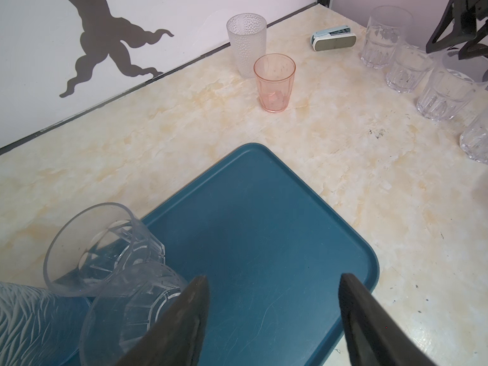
Prompt: Robot: what's my move to the dimpled frosted tumbler near (247, 41) in my own frame, on all axes? Give it in m.
Response: Left by 0.040 m, up by 0.103 m, forward by 0.393 m.

